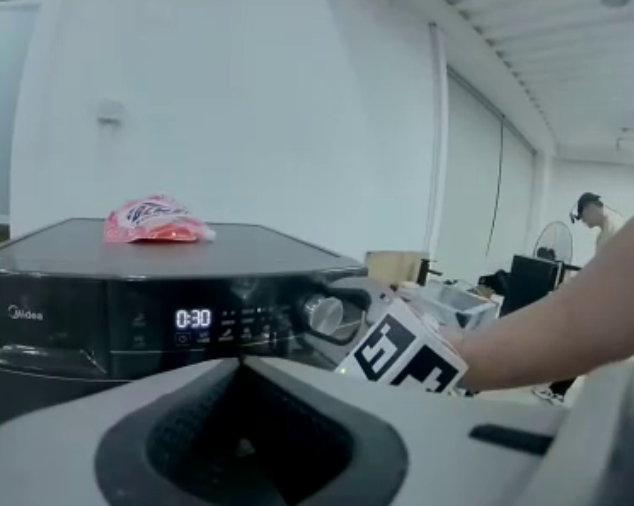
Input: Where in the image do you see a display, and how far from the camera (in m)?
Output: <191, 319>, 0.3 metres
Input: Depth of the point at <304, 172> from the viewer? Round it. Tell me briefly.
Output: Along the camera's viewing axis, the point at <304, 172> is 1.2 metres out.
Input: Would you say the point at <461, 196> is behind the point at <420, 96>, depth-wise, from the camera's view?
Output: yep
